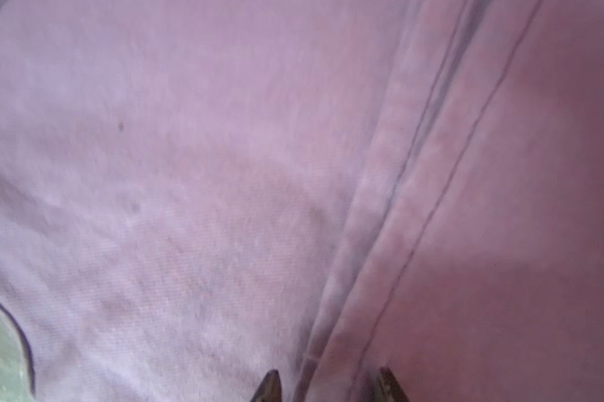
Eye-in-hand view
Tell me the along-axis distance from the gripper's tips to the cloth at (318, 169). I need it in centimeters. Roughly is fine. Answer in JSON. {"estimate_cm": 4}
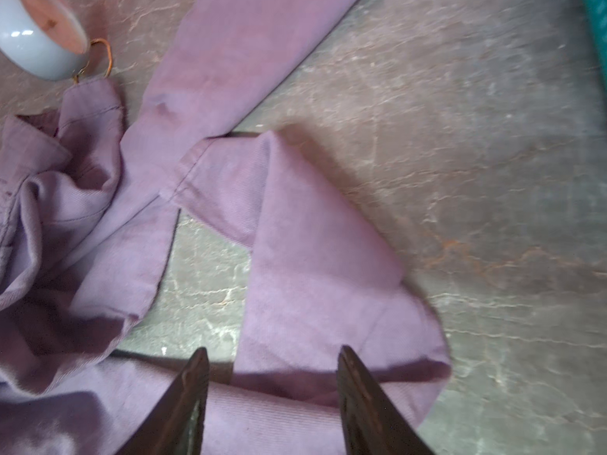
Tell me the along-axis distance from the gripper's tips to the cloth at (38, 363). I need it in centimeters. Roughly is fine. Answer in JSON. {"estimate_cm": 7}
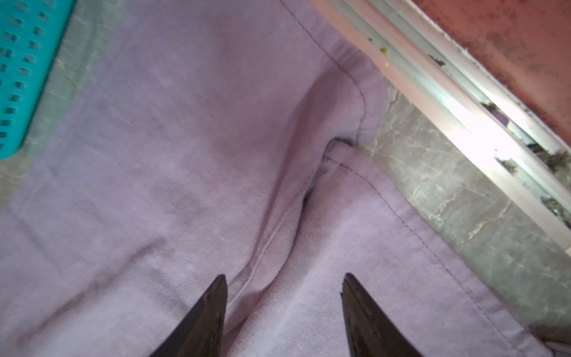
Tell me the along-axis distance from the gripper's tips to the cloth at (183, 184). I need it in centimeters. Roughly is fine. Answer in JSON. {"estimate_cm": 8}
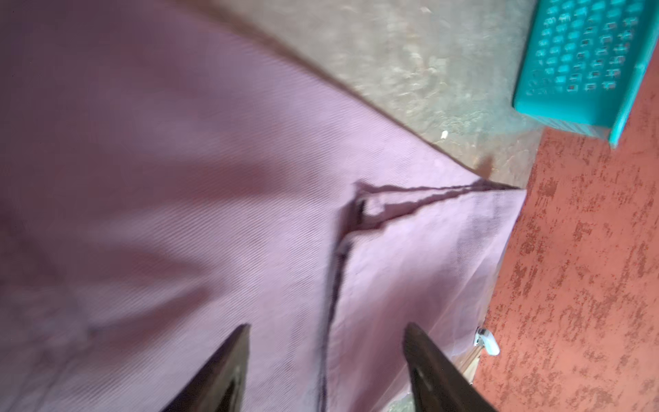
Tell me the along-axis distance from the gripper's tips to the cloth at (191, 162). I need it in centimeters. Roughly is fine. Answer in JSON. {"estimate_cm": 3}
